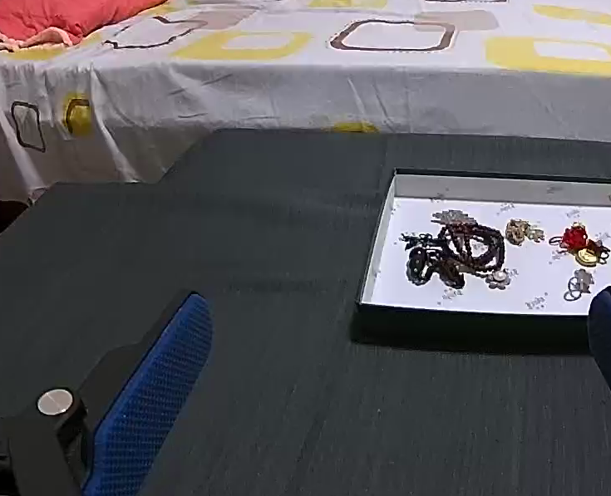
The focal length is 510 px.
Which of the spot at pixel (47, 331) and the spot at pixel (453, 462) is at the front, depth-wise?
The spot at pixel (453, 462)
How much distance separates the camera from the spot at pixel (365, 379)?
37.1 cm
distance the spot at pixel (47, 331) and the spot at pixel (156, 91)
53.9 cm
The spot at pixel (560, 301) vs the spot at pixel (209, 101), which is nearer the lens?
The spot at pixel (560, 301)
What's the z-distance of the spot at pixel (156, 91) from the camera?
84.8 cm
